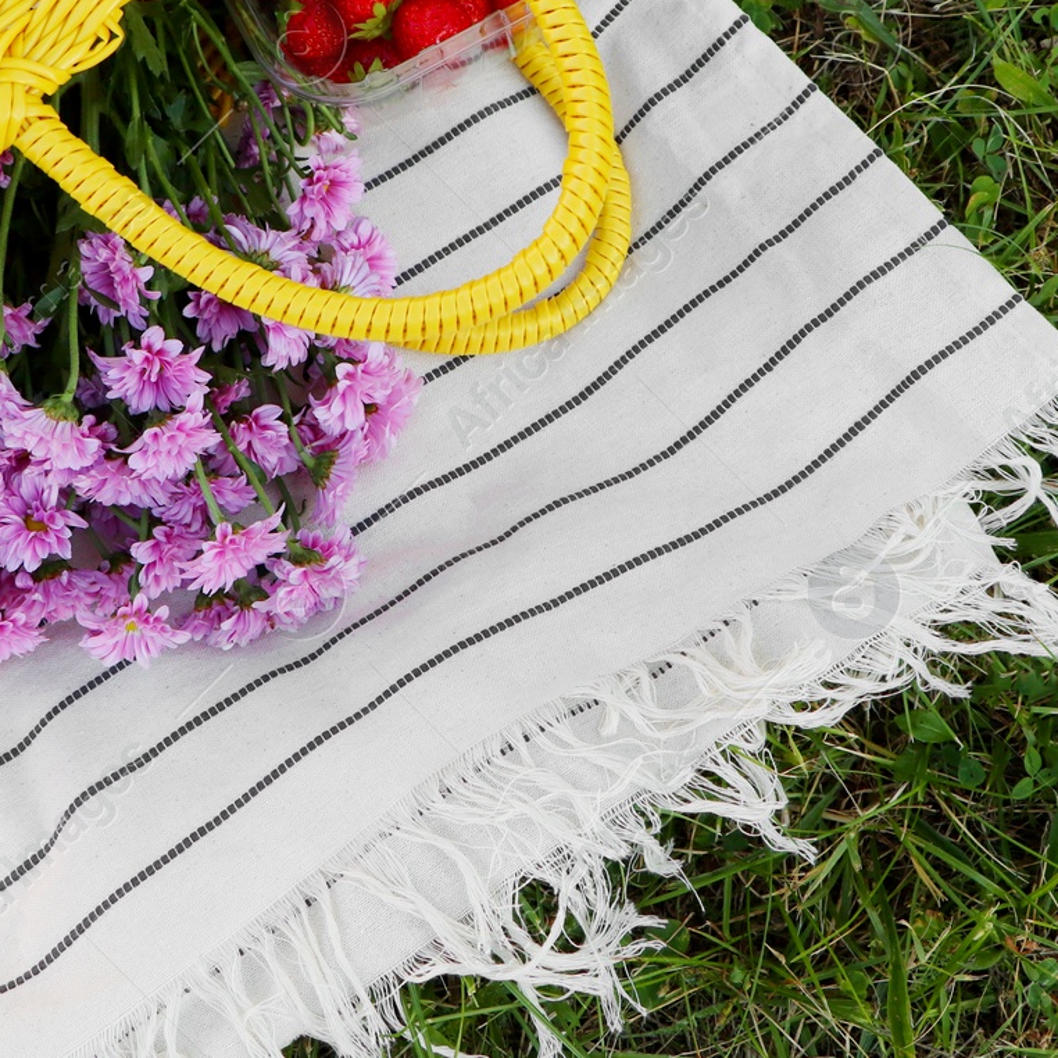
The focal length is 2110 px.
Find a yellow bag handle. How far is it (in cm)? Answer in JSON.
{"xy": [469, 301], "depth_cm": 59.0}
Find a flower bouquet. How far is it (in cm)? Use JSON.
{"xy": [114, 397], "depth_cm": 62.9}
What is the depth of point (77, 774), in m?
0.671
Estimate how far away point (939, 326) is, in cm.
70.9
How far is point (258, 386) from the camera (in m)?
0.657
